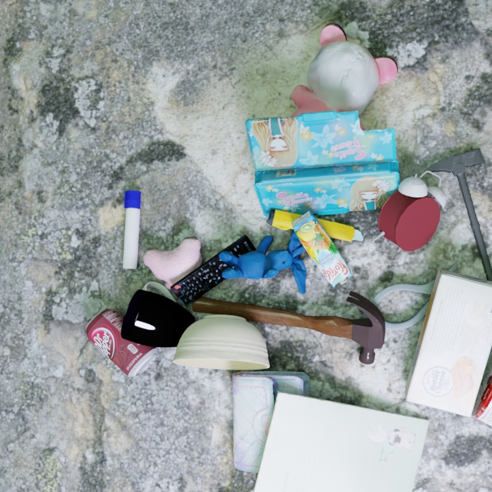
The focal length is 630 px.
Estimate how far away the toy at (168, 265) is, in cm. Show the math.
Edge pixels: (153, 273), (199, 240)
Real span parallel to the image plane ≈ 9.5 cm
Apparent span = √((199 - 153)² + (273 - 240)²) = 57 px
Depth = focal length · real span / apparent span = 630 · 9.5 / 57 = 105.0 cm
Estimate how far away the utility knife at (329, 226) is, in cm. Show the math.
Edge pixels: (268, 217), (363, 237)
Real span parallel to the image plane ≈ 15.8 cm
Apparent span = √((363 - 268)² + (237 - 217)²) = 97 px
Depth = focal length · real span / apparent span = 630 · 15.8 / 97 = 102.6 cm
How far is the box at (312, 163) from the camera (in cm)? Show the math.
Edge pixels: (252, 161), (397, 161)
Real span parallel to the image plane ≈ 22.5 cm
Apparent span = 397 - 252 = 145 px
Depth = focal length · real span / apparent span = 630 · 22.5 / 145 = 97.8 cm
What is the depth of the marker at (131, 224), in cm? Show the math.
Edge pixels: (132, 189), (130, 269)
Real span parallel to the image plane ≈ 13.6 cm
Apparent span = √((132 - 130)² + (269 - 189)²) = 80 px
Depth = focal length · real span / apparent span = 630 · 13.6 / 80 = 107.1 cm
